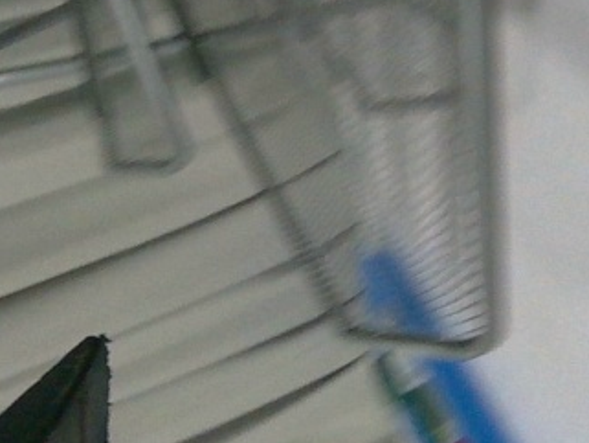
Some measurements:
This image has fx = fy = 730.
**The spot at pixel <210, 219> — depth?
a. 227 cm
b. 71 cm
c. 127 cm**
b

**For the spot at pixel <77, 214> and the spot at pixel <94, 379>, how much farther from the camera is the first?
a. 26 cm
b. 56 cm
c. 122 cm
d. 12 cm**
b

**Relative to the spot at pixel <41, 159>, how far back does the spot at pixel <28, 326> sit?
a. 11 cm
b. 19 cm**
a

